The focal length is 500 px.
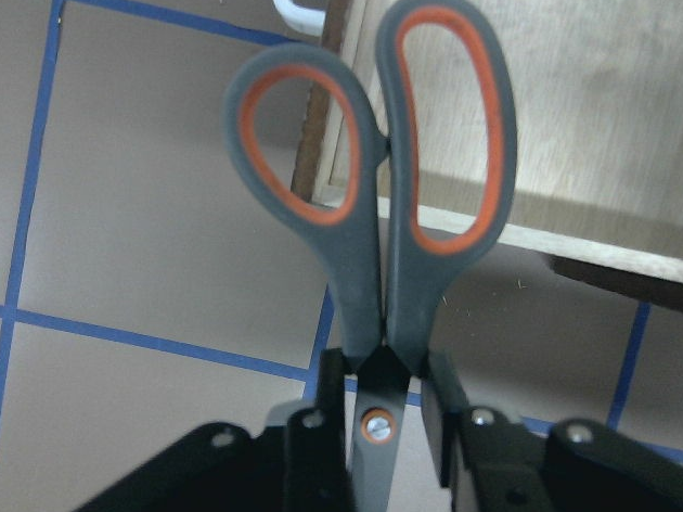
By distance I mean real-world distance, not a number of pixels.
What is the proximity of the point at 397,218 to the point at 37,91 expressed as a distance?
36.5 centimetres

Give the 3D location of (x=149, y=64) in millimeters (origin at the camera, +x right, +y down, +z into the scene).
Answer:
(-145, -144, 377)

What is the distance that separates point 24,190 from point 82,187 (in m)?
0.05

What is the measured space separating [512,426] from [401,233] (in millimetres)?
55

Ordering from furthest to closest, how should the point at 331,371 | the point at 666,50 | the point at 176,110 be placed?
the point at 176,110 > the point at 666,50 > the point at 331,371

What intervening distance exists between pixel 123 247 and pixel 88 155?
0.07 metres

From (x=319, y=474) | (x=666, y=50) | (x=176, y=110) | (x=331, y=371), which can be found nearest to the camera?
(x=319, y=474)

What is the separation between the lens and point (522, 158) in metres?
0.27

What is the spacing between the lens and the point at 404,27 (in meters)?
0.13

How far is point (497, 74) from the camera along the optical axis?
14.1cm

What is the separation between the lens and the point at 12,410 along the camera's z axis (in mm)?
387

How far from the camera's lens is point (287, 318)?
1.262 ft

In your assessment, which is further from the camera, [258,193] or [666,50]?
[666,50]

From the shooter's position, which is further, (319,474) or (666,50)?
(666,50)

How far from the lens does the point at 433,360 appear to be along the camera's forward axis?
143 mm

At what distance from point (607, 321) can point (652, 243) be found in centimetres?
13.5

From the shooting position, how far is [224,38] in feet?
1.25

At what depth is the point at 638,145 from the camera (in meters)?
0.27

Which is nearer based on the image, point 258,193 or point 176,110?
point 258,193

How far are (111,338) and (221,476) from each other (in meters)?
0.33

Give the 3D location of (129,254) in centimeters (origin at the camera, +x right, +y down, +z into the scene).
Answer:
(-16.1, -0.1, 38.2)

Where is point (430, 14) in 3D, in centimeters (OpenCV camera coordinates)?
(2.4, -6.6, 13.6)

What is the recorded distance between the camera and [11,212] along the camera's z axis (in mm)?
385
